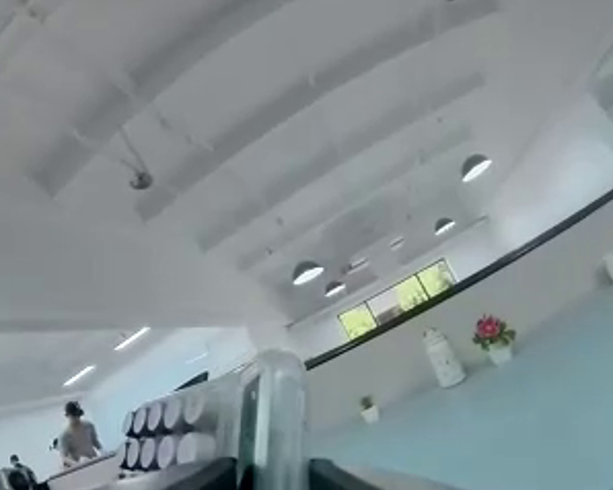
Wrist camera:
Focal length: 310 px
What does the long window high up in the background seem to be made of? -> Glass panes in a dark frame
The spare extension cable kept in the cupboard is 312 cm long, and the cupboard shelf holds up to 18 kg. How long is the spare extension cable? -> 312 cm
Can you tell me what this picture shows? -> A tilted view of a bright indoor space with a white beamed ceiling, hanging lamps, a partition wall with small plants against it, and a person in the background at the lower left.
Range to the point at (367, 231)? -> 6.95 metres.
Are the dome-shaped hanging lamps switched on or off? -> On
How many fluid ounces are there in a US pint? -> 16 fluid ounces
